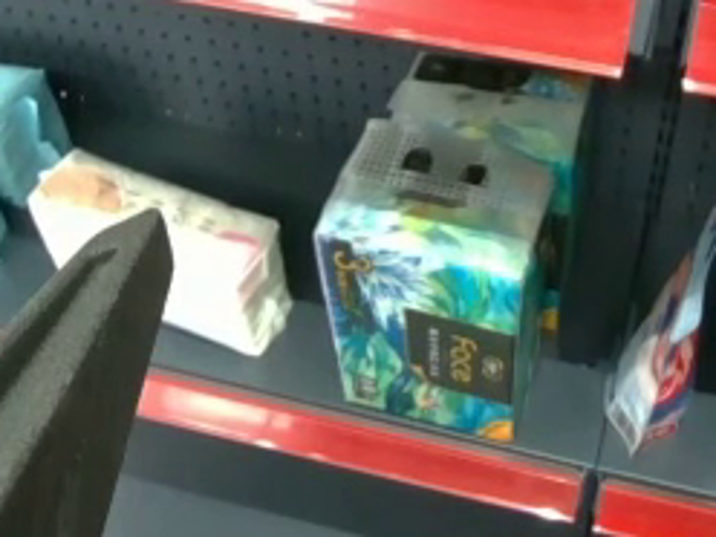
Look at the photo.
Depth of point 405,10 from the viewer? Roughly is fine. 41 cm
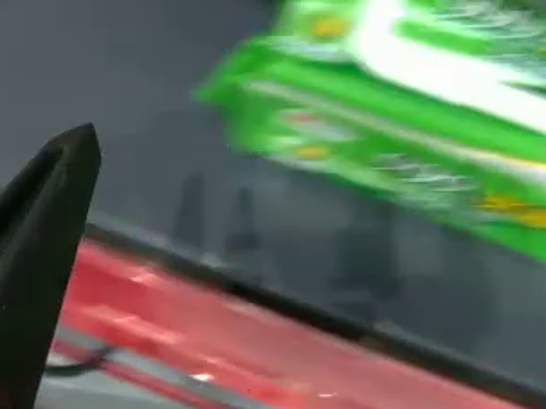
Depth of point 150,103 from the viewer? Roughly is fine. 27 cm
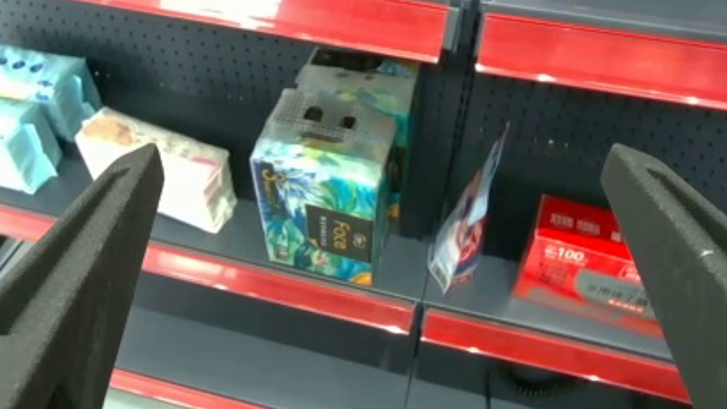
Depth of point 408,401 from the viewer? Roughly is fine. 99 cm
